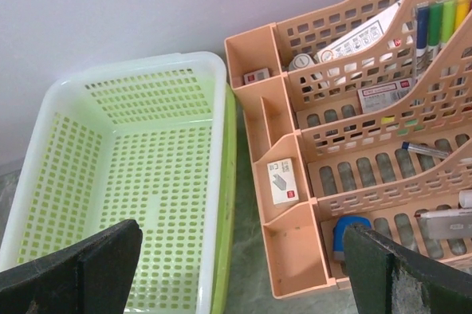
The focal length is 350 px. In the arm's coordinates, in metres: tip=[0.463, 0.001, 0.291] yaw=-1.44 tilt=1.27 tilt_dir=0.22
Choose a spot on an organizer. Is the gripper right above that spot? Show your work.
Organizer: pixel (470, 112)
Going straight down, the gripper lands at: (312, 291)
Error right in the picture ~ 0.194 m
Error up in the picture ~ 0.189 m
Picture right, in the arm's axes = (cos(yaw), sin(yaw)) = (cos(-1.44), sin(-1.44)) = (0.130, -0.991)
Picture up, in the arm's axes = (-sin(yaw), cos(yaw)) = (0.991, 0.130)
Move = error right * picture right + error up * picture up = 0.194 * (0.130, -0.991) + 0.189 * (0.991, 0.130) = (0.213, -0.168) m
Target = tip + move = (0.463, 0.001) + (0.213, -0.168) = (0.676, -0.167) m
Length of the move = sqrt(0.213**2 + (-0.168)**2) = 0.271 m
Lined up (within 0.02 m)? 0.271 >= 0.02, so no
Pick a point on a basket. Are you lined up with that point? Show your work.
Basket: pixel (129, 158)
Going straight down, the gripper lands at: (312, 291)
Error right in the picture ~ -0.263 m
Error up in the picture ~ 0.199 m
Picture right, in the arm's axes = (cos(yaw), sin(yaw)) = (cos(-1.44), sin(-1.44)) = (0.130, -0.991)
Picture up, in the arm's axes = (-sin(yaw), cos(yaw)) = (0.991, 0.130)
Move = error right * picture right + error up * picture up = -0.263 * (0.130, -0.991) + 0.199 * (0.991, 0.130) = (0.163, 0.287) m
Target = tip + move = (0.463, 0.001) + (0.163, 0.287) = (0.626, 0.288) m
Length of the move = sqrt(0.163**2 + 0.287**2) = 0.330 m
Lined up (within 0.02 m)? 0.330 >= 0.02, so no
